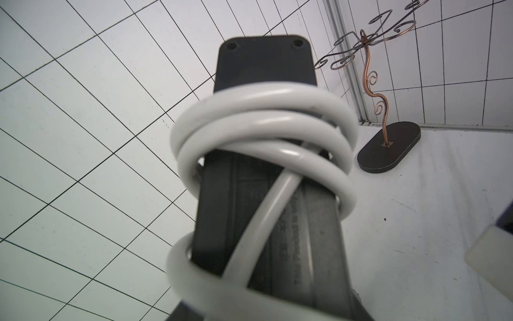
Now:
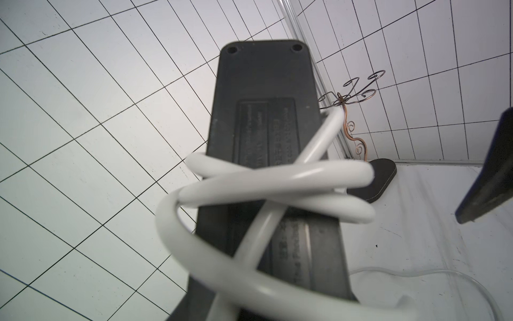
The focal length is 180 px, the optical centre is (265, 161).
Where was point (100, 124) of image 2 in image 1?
[55, 61]
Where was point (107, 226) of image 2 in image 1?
[83, 183]
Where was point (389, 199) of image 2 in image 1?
[407, 168]
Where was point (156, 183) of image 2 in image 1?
[136, 137]
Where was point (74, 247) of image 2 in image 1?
[48, 203]
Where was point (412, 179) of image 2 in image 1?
[439, 147]
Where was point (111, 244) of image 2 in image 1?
[91, 202]
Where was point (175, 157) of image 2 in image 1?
[157, 108]
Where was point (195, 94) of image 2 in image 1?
[178, 28]
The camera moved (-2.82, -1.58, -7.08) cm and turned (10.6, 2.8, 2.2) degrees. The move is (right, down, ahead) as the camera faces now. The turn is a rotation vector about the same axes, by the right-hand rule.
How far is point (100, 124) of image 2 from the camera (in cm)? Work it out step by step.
Same point in image 1: (55, 61)
Lens distortion: small, but non-square pixels can throw off triangulation
Depth by eye ≈ 38.6 cm
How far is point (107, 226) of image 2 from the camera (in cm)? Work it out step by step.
Same point in image 1: (83, 183)
Lens distortion: small
With the camera's turn undone = (83, 183) rotated by (-10.6, -2.8, -2.2) degrees = (57, 228)
Disparity in x = 57 − 107 = -50 px
Pixels from centre = 57 − 265 = -208 px
Depth = (focal length × move right − pixels from centre × move ahead) / disparity = (180 × (-2.82) − (-208) × (-7.08)) / (-50) = (-507.6 − 1472.64) / (-50) = -1980.24 / (-50) = 39.6 cm
